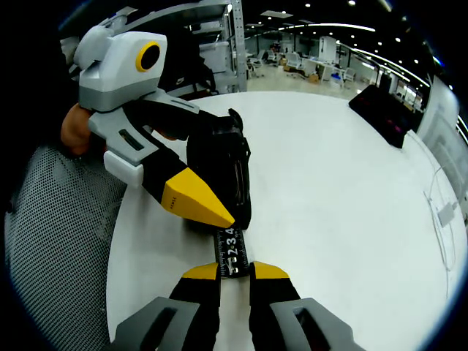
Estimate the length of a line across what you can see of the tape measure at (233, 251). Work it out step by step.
Physical size ≈ 2.3 cm
Opposite edges: (215, 255), (245, 249)
Size in pixels = √((245 - 215)² + (255 - 249)²) = 31 px
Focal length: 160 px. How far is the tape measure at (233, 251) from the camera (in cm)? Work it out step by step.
Depth = focal length × physical size / size in pixels = 160 × 2.3 / 31 = 11.9 cm
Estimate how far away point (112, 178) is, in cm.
20.0
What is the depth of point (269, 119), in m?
0.284
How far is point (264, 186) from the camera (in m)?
0.178
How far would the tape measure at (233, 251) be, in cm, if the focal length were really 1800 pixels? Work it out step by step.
Depth = focal length × physical size / size in pixels = 1800 × 2.3 / 31 = 133.5 cm
